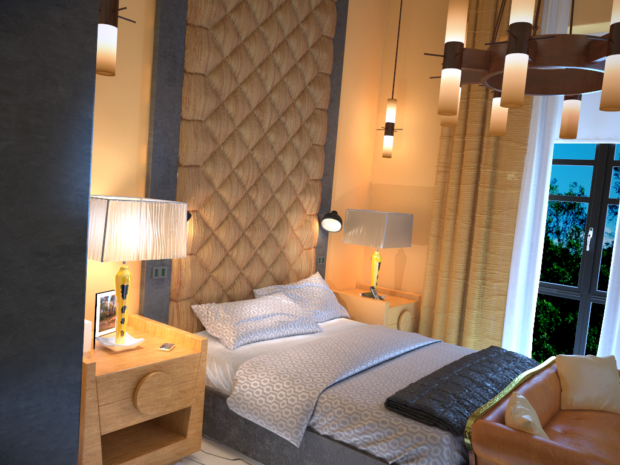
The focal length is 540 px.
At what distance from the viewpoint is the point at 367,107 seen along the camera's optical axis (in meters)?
5.15

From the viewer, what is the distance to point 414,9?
5012 millimetres

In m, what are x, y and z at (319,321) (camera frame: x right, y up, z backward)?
(0.08, -0.60, -4.13)

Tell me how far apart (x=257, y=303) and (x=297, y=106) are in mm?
1589

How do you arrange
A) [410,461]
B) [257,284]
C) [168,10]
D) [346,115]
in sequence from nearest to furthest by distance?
[410,461]
[168,10]
[257,284]
[346,115]

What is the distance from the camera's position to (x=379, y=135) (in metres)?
5.26

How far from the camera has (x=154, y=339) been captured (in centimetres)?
308

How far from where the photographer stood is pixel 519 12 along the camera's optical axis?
6.89 ft

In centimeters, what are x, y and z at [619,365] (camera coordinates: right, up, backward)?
(224, -88, -389)

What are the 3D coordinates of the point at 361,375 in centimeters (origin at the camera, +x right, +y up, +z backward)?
(29, -74, -301)

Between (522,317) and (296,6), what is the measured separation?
304cm

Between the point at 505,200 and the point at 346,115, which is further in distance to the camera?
the point at 346,115

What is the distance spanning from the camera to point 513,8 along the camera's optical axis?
212 cm

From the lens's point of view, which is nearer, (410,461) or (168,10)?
(410,461)

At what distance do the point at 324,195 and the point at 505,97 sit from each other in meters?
2.63

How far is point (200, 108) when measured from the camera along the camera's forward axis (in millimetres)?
3456

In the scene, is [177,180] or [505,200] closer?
[177,180]

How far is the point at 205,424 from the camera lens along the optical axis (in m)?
3.20

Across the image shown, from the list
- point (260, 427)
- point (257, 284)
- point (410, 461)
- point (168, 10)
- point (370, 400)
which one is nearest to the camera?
point (410, 461)

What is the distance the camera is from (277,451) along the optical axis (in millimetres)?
2852

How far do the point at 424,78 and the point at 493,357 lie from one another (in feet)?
9.03

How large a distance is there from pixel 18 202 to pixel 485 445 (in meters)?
2.00

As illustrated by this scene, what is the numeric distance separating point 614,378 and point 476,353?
0.78 meters
